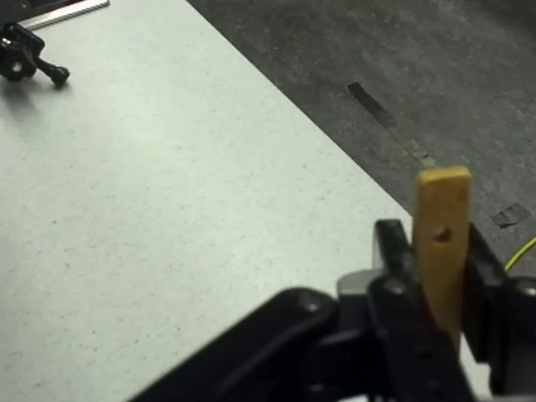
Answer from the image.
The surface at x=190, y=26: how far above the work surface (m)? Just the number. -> 0.000
